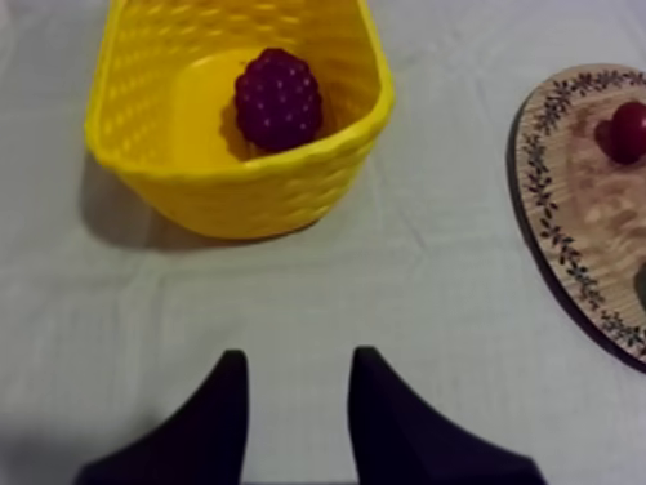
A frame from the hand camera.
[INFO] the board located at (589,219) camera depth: 36.8 centimetres
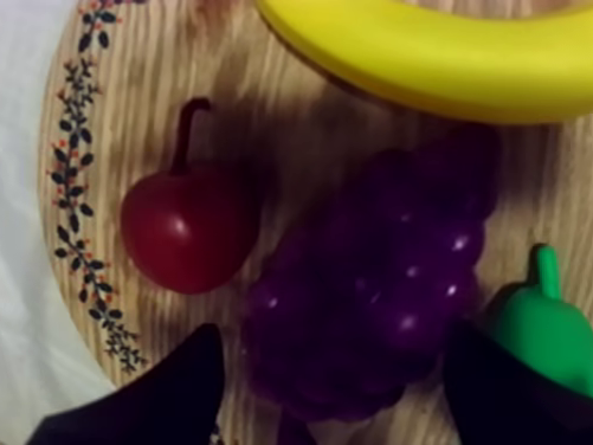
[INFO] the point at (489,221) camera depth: 16.8 centimetres
